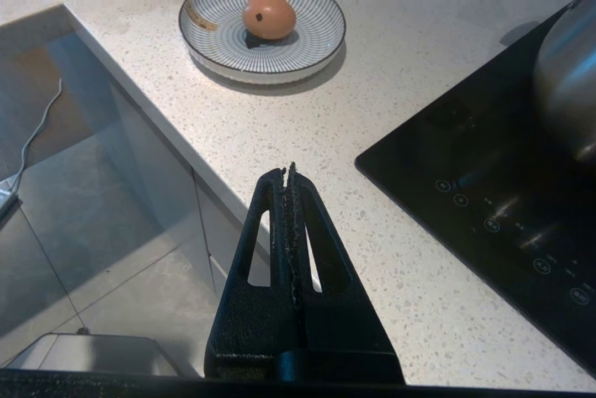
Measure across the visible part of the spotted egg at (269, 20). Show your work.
Physical size: about 5.6 cm
Edges: (243, 20), (296, 20)
Size in the image = 296 - 243 = 53 px
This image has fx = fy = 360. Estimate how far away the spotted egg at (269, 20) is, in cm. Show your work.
Depth = focal length * physical size / size in the image = 360 * 5.6 / 53 = 38.0 cm
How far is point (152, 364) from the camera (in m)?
0.76
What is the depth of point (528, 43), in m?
0.42
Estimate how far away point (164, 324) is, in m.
1.05
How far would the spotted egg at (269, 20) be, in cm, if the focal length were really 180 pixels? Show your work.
Depth = focal length * physical size / size in the image = 180 * 5.6 / 53 = 19.0 cm
